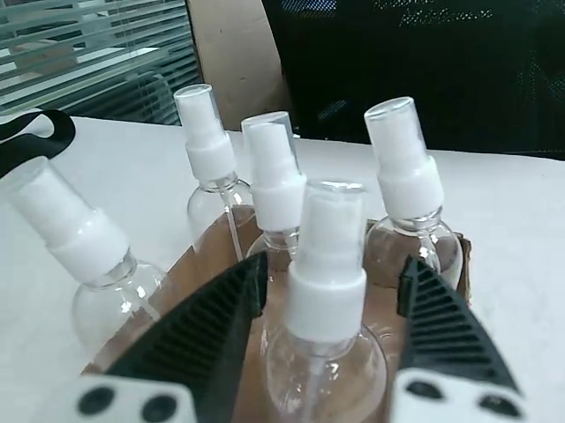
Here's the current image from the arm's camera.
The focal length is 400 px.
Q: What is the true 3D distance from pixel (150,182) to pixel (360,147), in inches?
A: ~9.5 inches
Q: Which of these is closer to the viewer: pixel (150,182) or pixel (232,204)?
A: Pretty sure it's pixel (232,204).
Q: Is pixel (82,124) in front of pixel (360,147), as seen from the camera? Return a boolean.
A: False
